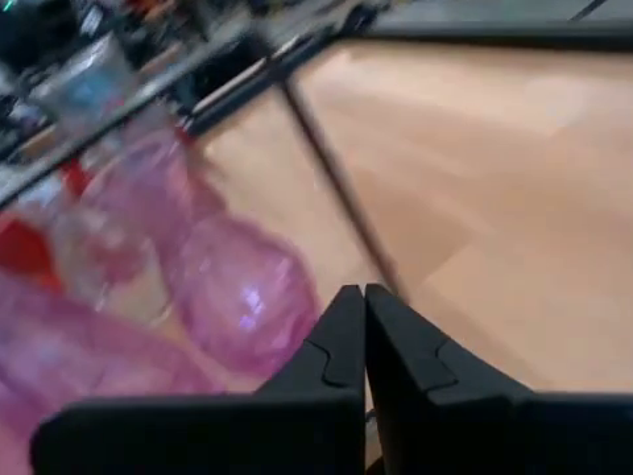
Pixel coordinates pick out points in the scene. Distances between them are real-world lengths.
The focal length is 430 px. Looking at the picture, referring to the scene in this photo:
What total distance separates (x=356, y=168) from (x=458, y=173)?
9.3cm

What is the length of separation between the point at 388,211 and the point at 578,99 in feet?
0.51

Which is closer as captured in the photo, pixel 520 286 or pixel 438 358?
pixel 438 358

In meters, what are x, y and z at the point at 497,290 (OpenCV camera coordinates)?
(0.092, 0.027, 0.218)

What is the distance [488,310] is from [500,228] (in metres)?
0.06

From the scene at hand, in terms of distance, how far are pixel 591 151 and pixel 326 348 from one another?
0.26 meters

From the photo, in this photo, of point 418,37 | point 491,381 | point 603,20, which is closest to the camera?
point 491,381

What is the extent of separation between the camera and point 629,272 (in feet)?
0.64

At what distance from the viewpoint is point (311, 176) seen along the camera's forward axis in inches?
15.19

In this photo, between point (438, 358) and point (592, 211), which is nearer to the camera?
point (438, 358)

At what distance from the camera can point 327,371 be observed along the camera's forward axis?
0.06 m

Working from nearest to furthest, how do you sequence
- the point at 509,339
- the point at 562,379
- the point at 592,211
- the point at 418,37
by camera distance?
the point at 562,379 < the point at 509,339 < the point at 592,211 < the point at 418,37

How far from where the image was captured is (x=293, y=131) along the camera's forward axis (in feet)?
1.58

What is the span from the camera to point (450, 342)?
74 mm

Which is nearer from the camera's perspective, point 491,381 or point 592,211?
point 491,381

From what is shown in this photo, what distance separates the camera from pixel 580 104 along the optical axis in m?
0.29

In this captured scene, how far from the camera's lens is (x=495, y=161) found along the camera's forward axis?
0.29m

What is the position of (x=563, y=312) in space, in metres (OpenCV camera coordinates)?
(0.113, 0.034, 0.195)

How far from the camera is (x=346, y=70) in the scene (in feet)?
1.80

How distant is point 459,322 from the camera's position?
21.4cm

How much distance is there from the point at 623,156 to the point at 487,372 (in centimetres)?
24.5

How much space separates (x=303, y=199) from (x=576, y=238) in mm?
207

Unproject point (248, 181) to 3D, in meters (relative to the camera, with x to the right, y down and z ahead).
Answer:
(-0.070, -0.058, 0.439)
